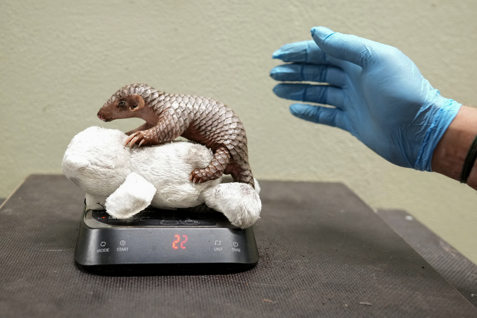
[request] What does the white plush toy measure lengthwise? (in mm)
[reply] 173mm
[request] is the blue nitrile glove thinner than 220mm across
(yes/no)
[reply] yes
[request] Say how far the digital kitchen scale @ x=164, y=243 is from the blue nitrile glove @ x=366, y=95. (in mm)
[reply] 262mm
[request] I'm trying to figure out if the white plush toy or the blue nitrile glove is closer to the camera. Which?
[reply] the white plush toy
